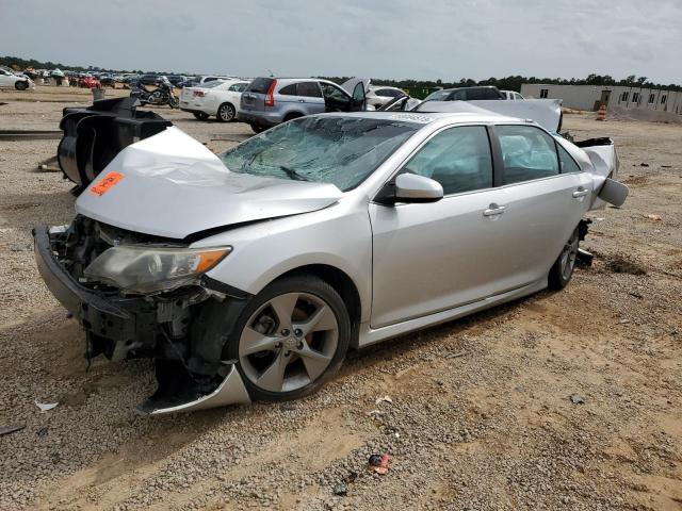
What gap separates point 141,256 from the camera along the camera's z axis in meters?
2.55

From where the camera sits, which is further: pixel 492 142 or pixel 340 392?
pixel 492 142

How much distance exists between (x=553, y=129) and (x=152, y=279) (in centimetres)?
674

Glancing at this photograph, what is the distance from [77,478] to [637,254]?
599 centimetres

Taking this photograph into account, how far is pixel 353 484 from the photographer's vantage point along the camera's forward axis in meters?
2.51

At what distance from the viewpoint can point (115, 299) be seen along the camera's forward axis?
2.56 meters

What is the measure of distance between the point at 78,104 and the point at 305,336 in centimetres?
2773

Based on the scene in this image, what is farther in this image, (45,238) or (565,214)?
(565,214)

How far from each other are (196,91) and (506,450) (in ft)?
65.4

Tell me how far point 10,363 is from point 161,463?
1467mm

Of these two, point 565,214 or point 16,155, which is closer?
point 565,214

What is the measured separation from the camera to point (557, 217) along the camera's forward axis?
4.41 meters

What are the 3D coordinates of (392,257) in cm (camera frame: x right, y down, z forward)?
(30, 1, 322)

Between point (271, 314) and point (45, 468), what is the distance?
47.8 inches

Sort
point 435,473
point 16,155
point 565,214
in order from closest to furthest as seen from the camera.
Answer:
point 435,473
point 565,214
point 16,155

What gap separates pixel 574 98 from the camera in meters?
54.8

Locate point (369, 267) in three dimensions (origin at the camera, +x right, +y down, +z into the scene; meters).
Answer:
(0.16, 0.07, 3.12)

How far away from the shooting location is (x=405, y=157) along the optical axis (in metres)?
3.40

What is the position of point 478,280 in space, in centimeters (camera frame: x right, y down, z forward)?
(94, 17, 386)

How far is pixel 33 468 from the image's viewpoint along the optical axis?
252 centimetres

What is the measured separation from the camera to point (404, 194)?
3.14m

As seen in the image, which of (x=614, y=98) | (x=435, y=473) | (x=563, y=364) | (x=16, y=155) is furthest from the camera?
(x=614, y=98)

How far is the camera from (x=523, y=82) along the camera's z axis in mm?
69000
